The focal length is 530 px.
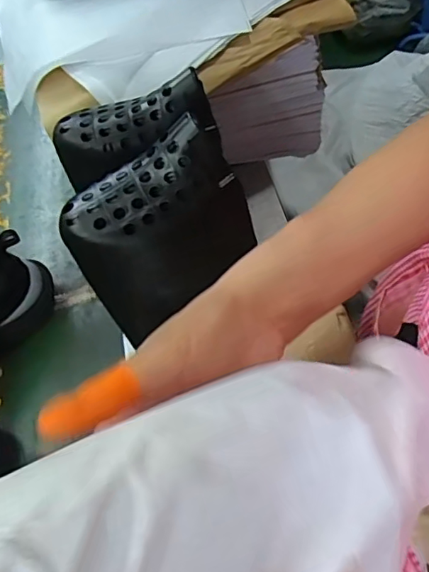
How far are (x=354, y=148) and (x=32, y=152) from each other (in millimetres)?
653

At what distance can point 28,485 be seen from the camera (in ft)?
0.681

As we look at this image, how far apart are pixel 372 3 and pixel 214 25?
1.465m

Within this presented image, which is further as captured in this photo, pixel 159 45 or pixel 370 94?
pixel 370 94

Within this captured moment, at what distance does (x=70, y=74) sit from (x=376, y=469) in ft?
1.729

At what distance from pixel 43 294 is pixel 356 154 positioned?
2.402 ft

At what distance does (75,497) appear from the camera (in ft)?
0.648

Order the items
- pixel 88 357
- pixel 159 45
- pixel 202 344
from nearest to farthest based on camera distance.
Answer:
1. pixel 202 344
2. pixel 159 45
3. pixel 88 357

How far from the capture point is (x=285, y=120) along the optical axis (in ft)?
2.327

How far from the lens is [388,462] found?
8.18 inches

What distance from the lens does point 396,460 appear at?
20.9 centimetres

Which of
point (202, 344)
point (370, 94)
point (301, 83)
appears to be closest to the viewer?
point (202, 344)

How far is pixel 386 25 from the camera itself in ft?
5.697

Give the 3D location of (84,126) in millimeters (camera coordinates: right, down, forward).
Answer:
(-123, -152, 497)

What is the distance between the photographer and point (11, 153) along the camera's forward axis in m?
0.887

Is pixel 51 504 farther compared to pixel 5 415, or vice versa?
pixel 5 415

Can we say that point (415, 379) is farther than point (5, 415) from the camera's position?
No

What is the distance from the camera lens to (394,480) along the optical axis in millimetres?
206

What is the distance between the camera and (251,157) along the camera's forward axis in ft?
2.466

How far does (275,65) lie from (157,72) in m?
0.149

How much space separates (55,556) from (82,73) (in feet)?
1.662

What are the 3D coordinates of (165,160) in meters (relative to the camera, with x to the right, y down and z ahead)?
(-0.041, -0.107, 0.442)

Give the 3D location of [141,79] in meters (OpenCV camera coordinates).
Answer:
(-0.082, -0.231, 0.573)
